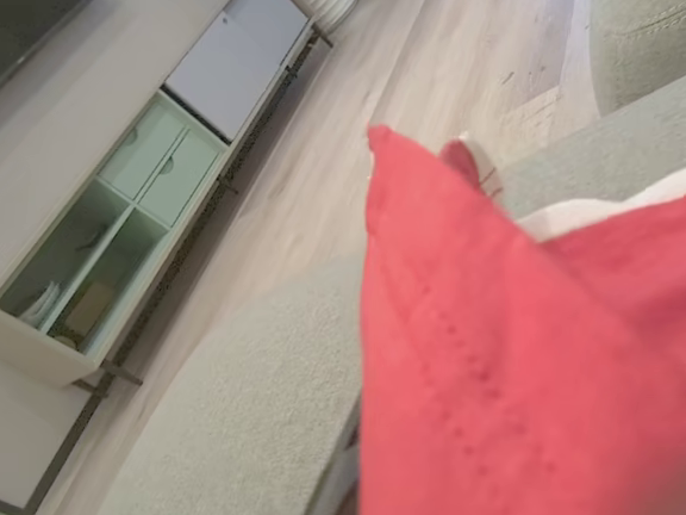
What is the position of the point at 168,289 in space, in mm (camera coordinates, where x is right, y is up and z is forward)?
(-692, -131, 2460)

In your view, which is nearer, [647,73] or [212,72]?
[647,73]

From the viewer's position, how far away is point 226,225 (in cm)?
236.3

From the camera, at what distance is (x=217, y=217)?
8.411 ft

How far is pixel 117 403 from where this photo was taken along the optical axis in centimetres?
200.4

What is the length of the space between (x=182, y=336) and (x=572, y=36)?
1403 mm

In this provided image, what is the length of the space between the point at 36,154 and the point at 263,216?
0.888 meters

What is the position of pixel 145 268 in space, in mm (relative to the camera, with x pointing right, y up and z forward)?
(-661, -43, 2092)

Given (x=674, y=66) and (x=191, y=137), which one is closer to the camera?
(x=674, y=66)

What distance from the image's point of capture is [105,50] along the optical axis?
258.6 cm

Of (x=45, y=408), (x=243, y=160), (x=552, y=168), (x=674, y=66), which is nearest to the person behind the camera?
(x=552, y=168)

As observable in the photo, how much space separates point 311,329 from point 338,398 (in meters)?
0.091

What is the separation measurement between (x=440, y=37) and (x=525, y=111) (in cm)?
78.9

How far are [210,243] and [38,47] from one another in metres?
0.936

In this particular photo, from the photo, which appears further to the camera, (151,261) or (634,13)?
(151,261)

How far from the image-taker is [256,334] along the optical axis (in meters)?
0.455

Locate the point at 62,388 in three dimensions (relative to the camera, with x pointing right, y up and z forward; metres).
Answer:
(-0.945, -0.446, 2.081)

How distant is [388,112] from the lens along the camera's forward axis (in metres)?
1.752

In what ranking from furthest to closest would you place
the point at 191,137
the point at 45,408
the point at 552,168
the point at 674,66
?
the point at 191,137 → the point at 45,408 → the point at 674,66 → the point at 552,168

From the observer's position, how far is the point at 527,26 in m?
1.394

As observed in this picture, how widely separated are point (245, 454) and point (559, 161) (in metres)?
0.233

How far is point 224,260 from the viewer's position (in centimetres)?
209.5

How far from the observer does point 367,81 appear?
7.042 ft
